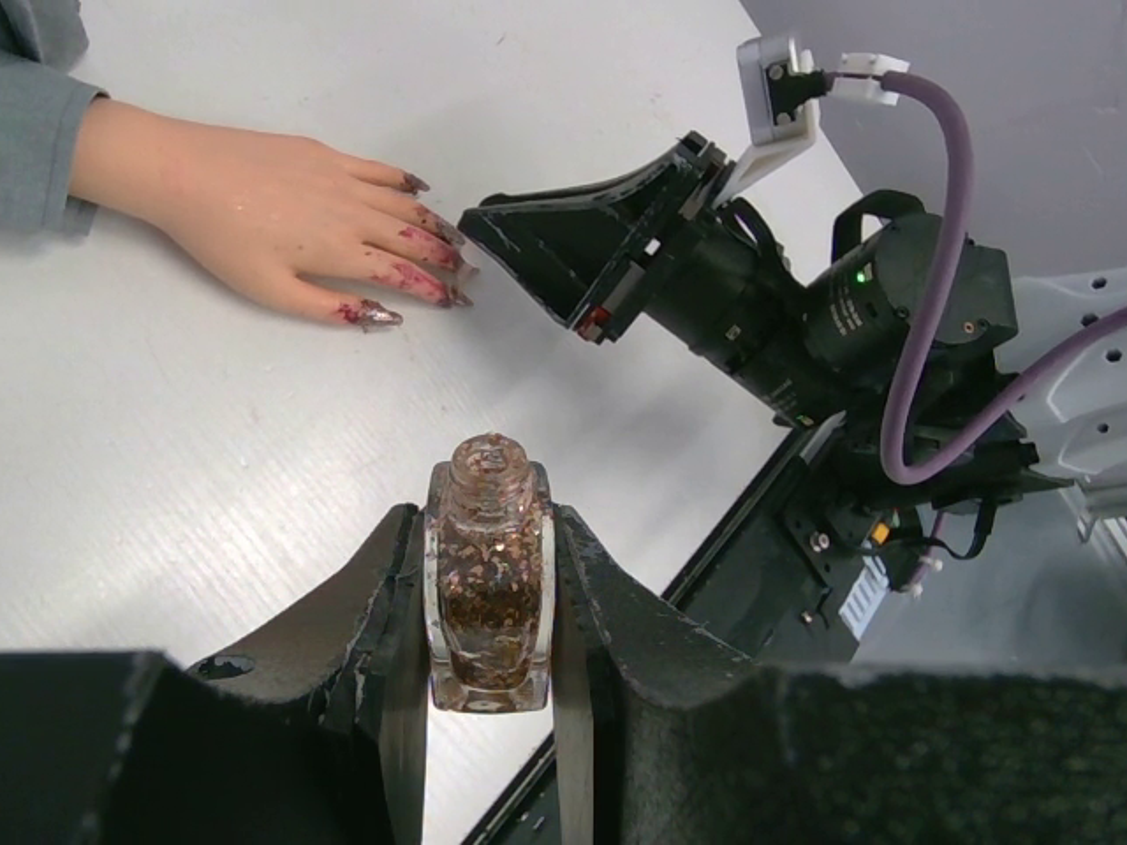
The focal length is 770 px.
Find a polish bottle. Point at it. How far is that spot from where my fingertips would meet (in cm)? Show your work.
Where the fingertips would meet: at (493, 525), depth ≈ 14.9 cm
Polish bottle: at (488, 511), depth ≈ 12.0 cm
Ahead = object depth − fingertip depth = 12.0 − 14.9 = -2.9 cm
Right of the fingertips ≈ 0.0 cm
Down from the fingertips ≈ -0.6 cm
Total distance = √(ahead² + right² + down²) = √((-2.9)² + 0.0² + (-0.6)²) = 3.0 cm
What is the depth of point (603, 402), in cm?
48.8
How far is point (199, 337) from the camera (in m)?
0.370
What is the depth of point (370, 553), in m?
0.115
